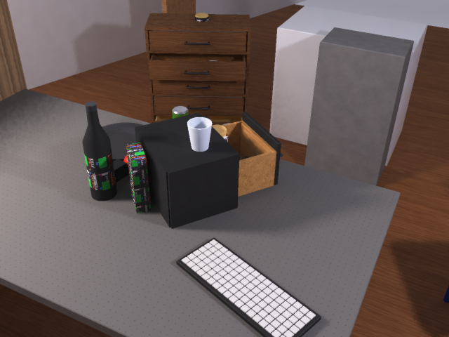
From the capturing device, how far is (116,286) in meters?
1.229

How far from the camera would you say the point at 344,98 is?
2735 mm

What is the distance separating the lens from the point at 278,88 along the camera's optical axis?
320.6 centimetres

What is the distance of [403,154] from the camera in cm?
326.4

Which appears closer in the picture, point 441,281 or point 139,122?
point 139,122

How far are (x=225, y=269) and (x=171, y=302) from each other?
0.517 ft

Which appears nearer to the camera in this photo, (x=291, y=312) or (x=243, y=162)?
(x=291, y=312)

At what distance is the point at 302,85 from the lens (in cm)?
312.0

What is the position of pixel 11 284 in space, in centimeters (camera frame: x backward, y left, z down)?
(-124.0, 52.0, 28.3)

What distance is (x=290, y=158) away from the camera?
126.22 inches

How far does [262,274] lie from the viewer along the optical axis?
1.249 metres

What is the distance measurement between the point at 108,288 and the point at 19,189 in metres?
0.517

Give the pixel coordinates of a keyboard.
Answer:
(248, 291)

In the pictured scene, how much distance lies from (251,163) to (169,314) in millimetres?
498

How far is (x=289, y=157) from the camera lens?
321.2cm

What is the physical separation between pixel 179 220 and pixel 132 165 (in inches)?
7.86

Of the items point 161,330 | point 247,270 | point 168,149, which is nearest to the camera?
point 161,330

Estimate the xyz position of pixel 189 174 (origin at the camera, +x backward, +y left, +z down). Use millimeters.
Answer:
(-1330, 91, 16)

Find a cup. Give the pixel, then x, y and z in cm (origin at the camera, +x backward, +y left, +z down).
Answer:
(199, 133), at (-133.8, 6.6, -9.3)
